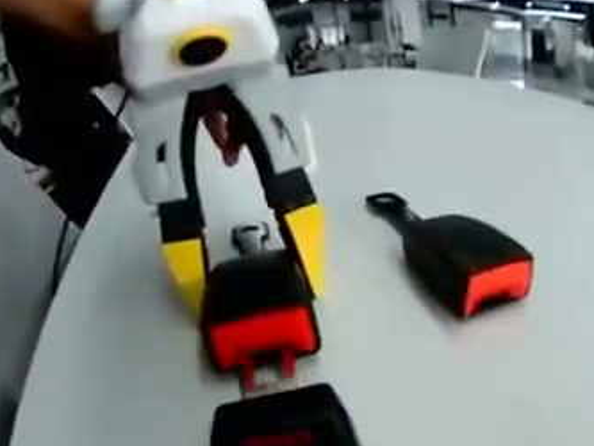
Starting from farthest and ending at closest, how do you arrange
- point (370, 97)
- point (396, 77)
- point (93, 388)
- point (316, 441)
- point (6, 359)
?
point (396, 77) → point (370, 97) → point (6, 359) → point (93, 388) → point (316, 441)

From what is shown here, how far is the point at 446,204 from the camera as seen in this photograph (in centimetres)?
29.6

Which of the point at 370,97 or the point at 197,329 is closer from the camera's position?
the point at 197,329

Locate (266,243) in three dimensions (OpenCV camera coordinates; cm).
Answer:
(-2.2, 1.5, 27.0)

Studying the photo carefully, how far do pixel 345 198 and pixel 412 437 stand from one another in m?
0.227

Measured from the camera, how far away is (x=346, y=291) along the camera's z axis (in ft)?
0.689

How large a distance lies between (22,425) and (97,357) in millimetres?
63

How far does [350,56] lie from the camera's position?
5.640 metres

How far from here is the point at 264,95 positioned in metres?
0.199

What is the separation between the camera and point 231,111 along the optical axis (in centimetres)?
21.3

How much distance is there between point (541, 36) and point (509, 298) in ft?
21.158

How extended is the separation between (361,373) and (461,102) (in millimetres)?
724

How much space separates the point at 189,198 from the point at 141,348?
0.288 feet

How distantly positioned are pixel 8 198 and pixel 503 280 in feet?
1.323

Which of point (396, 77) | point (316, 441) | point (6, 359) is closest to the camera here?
point (316, 441)

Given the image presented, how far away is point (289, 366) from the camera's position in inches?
6.14

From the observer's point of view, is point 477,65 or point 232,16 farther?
point 477,65

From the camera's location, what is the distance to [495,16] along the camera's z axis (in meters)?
4.921

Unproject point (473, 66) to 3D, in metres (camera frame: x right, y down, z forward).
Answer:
(0.677, -0.640, 1.274)

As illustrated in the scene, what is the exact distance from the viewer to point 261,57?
15.7cm

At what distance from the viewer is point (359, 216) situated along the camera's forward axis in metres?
0.291

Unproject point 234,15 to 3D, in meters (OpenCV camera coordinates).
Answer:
(-0.024, -0.087, 0.138)

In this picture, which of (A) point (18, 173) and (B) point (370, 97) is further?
(B) point (370, 97)
